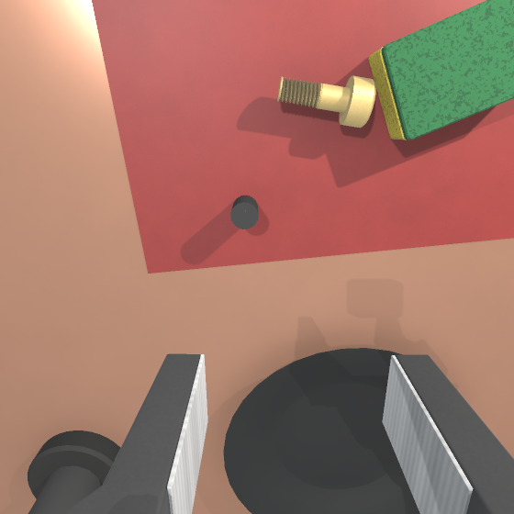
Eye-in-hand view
### I need to center on the plate at (318,440). Shift left or right?
My answer: right.

### Fingertip proximity: the cap at (244,212) or the sponge at (447,70)?
I'd say the cap.

### You're looking through the wrist camera. How would you move to aim straight at the bolt at (333,97)?
1.5 inches right and 3.3 inches up in the gripper's own frame.

### What's the approach distance from the fingertips to the plate at (318,440)?
Close to 7.6 inches.

### Gripper-to-point (265,152) alignment offset, please.
0.2 inches left and 1.9 inches up.

### What is the two-direction offset between the gripper axis and point (80,113)?
The offset is 5.4 inches left and 3.0 inches up.

### Looking at the image, how far left or right of the fingertips is point (327,222)?
1.7 inches right or so.

### The bolt at (333,97): still ahead of the fingertips after they advance 3 inches in the direction they face? Answer yes or no.
yes

